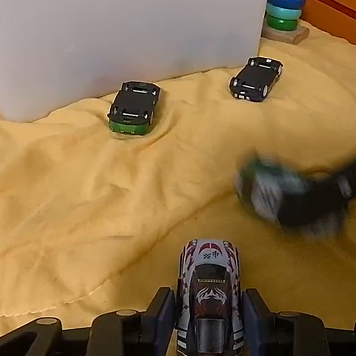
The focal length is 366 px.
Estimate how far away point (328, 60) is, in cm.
34.3
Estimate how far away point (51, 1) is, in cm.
19.6
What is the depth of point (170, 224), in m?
0.196
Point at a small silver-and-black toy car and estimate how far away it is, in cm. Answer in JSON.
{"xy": [208, 302], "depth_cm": 14.3}
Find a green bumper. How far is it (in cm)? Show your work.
Pixel: (130, 129)
Endpoints: (109, 126), (149, 130)
Size in pixels = sqrt((149 - 109)^2 + (130 - 126)^2) = 40 px
Real size: about 2.8 cm
Depth = focal length * real size / size in pixels = 366 * 2.8 / 40 = 25.6 cm
